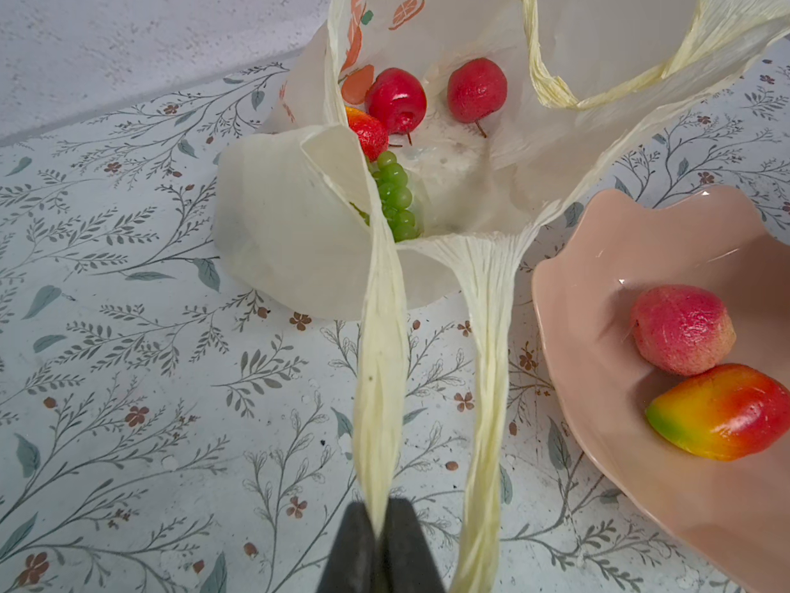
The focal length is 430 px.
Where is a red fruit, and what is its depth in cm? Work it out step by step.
Pixel: (395, 100)
Endpoints: (375, 80), (421, 121)
Span in pixels = √((421 − 375)² + (121 − 80)²) = 62 px
Real span ≈ 5.6 cm
Depth = focal length × real span ÷ span in pixels = 430 × 5.6 ÷ 62 = 38.8 cm
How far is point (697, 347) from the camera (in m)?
0.27
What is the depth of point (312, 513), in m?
0.26
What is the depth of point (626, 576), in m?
0.25
